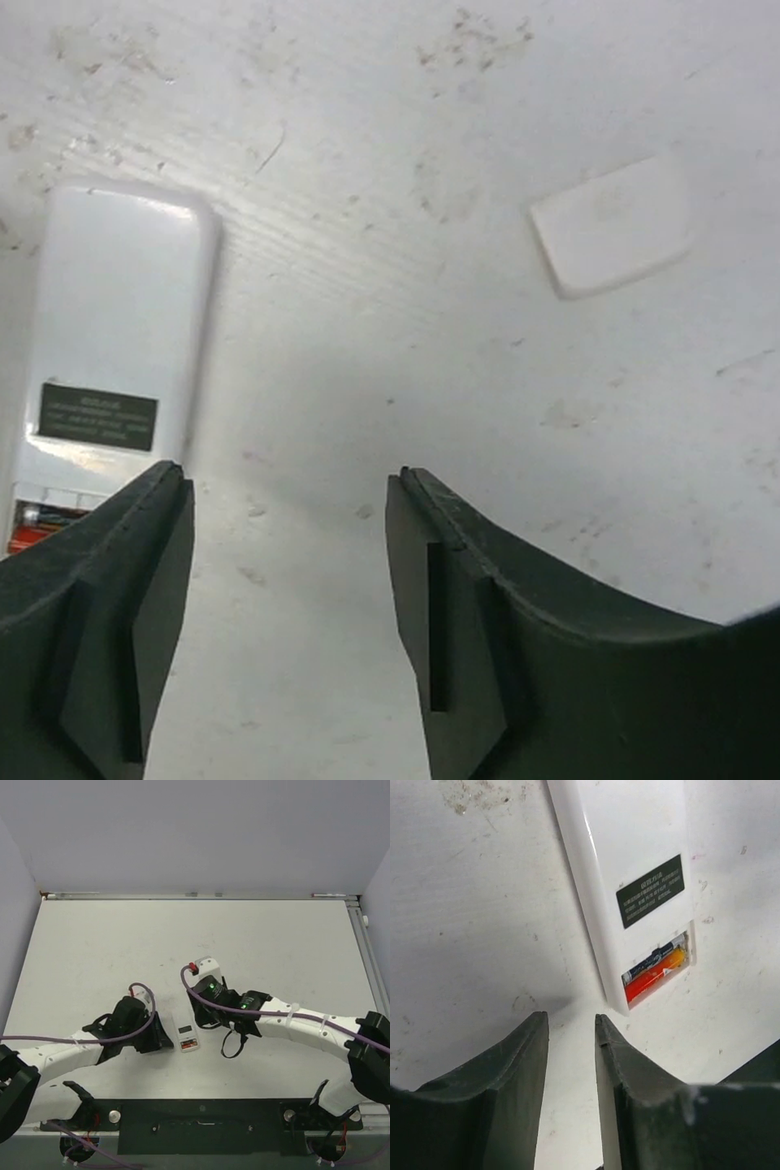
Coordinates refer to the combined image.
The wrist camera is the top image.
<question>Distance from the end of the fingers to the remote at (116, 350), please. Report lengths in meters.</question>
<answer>0.095 m</answer>
